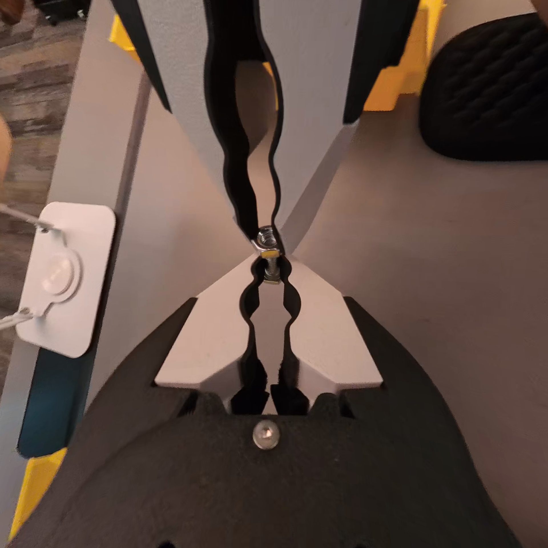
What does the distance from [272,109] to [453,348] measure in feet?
0.789

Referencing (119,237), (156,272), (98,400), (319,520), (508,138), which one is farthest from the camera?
(119,237)

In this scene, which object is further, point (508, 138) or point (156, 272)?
point (156, 272)

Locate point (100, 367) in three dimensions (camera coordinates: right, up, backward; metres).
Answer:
(-0.242, -0.131, -0.321)

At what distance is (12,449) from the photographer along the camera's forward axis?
35.4 cm

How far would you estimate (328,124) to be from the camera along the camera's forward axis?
65 mm

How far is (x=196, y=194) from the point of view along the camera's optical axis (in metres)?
0.305

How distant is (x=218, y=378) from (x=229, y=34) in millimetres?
104

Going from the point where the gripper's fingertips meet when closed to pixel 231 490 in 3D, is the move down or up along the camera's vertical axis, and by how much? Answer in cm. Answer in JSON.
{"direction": "down", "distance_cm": 5.4}

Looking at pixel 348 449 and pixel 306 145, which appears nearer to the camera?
pixel 348 449

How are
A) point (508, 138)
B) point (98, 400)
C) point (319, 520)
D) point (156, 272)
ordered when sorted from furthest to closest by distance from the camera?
point (156, 272) > point (508, 138) > point (98, 400) > point (319, 520)

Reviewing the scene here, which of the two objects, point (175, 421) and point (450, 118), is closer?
point (175, 421)

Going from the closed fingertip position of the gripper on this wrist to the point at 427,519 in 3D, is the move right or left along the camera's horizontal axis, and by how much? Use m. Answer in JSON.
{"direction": "right", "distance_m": 0.027}

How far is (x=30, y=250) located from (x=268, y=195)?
2013mm

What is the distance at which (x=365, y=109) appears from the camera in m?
0.248

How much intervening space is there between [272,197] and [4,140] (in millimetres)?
265

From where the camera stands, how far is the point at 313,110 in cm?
6.5

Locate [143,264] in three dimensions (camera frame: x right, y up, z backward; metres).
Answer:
(-0.180, 0.013, -0.318)

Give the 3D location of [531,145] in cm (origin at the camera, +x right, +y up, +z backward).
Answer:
(21.9, 10.9, -19.6)

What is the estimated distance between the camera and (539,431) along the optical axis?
0.609 ft

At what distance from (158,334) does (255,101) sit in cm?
10.6

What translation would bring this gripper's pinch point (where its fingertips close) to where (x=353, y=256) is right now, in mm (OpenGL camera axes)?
(84, 4, -88)

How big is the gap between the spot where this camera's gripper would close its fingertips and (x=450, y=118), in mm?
216

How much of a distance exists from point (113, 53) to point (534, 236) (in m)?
0.619

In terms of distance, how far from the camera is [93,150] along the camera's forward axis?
0.369 m

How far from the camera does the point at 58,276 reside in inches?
13.66

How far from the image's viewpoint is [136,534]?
1.50 inches
